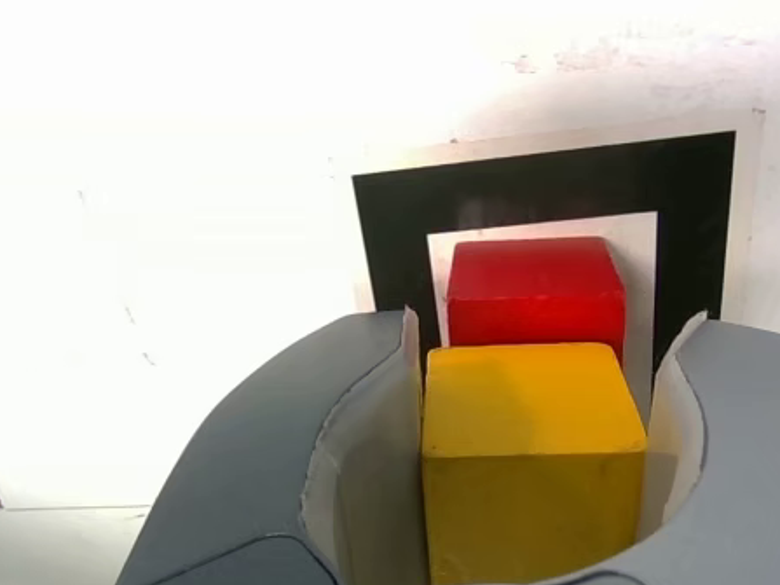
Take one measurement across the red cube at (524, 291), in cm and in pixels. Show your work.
Actual size ≈ 4.2 cm
Edge pixels: (447, 282), (627, 303)
Apparent size = √((627 - 447)² + (303 - 282)²) = 181 px
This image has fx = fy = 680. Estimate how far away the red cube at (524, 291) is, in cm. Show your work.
Distance = focal length · actual size / apparent size = 680 · 4.2 / 181 = 15.8 cm
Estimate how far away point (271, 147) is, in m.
0.181
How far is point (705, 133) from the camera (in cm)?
16.8
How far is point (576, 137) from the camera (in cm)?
17.2
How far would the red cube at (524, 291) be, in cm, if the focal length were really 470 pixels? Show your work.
Distance = focal length · actual size / apparent size = 470 · 4.2 / 181 = 10.9 cm
